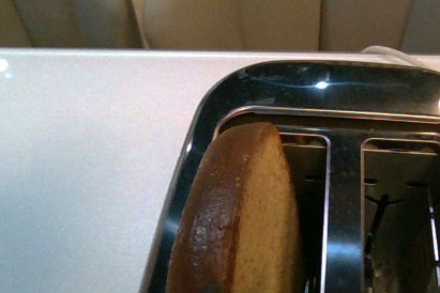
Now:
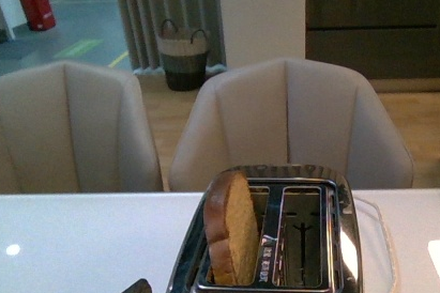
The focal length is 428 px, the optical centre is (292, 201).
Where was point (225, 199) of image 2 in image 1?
[226, 272]
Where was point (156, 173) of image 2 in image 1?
[126, 11]
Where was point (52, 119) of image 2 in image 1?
out of view
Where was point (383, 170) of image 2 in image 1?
out of view
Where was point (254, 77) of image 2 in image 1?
out of view
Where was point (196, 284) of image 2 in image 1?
out of view
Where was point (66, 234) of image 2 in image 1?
out of view
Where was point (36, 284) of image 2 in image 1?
out of view
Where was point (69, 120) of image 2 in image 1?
out of view
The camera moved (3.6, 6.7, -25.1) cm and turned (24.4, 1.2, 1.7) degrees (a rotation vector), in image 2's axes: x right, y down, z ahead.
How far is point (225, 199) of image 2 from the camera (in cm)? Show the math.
Same point in image 1: (226, 272)
Lens distortion: small
With the camera's turn undone = (226, 272) rotated by (-24.4, -1.2, -1.7) degrees = (209, 491)
Disparity in y = 491 - 199 = 292 px
Pixels from centre = 491 - 201 = 290 px
Depth = (focal length * move down - pixels from centre * move ahead) / disparity = (428 * 6.7 - 290 * (-25.1)) / 292 = (2867.6 - (-7279)) / 292 = 10146.6 / 292 = 34.7 cm
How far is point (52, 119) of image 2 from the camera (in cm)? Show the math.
Same point in image 1: out of view, so can't triangulate
Depth by eye ~ 95.1 cm
